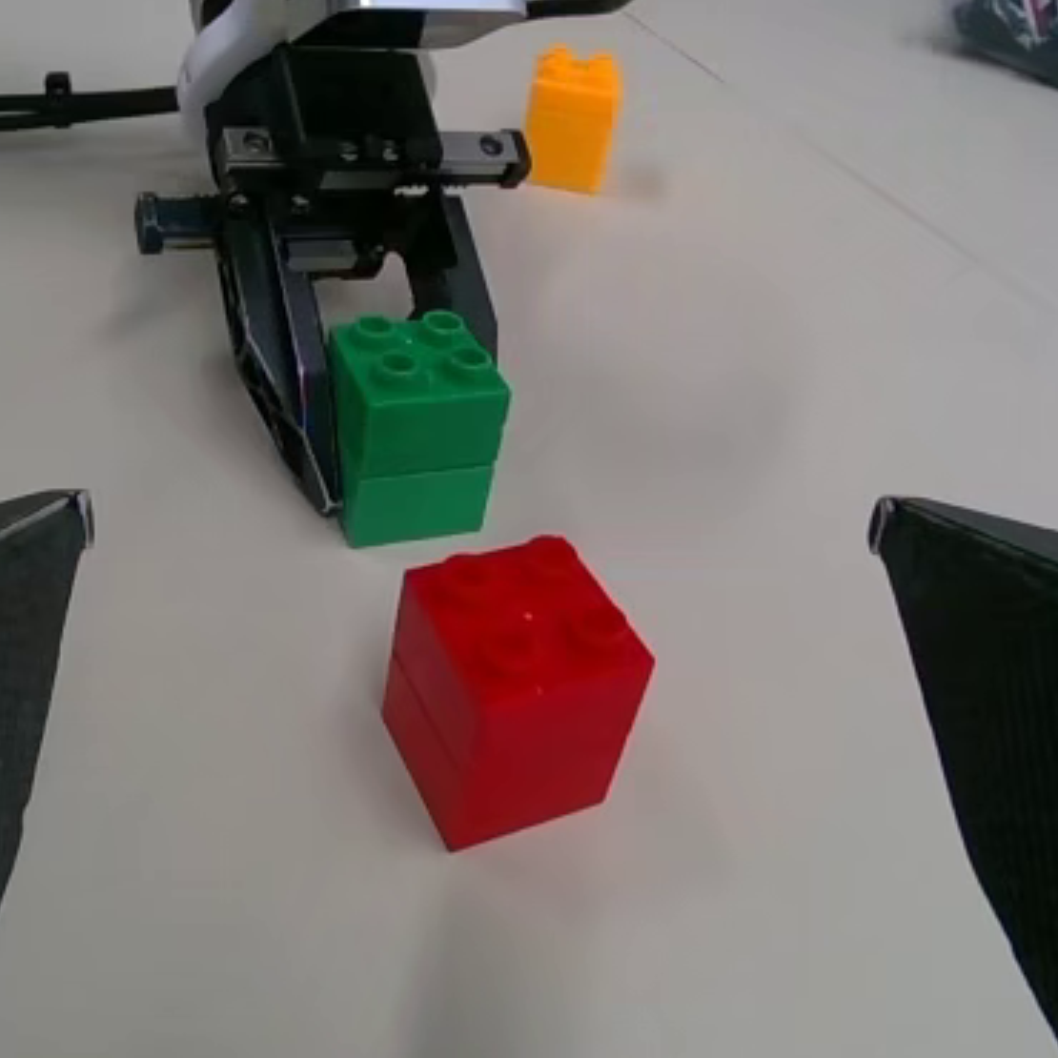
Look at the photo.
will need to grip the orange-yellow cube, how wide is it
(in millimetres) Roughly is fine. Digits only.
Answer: 28
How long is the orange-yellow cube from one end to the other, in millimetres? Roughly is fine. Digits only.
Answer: 44
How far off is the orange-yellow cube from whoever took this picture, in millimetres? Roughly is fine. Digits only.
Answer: 376
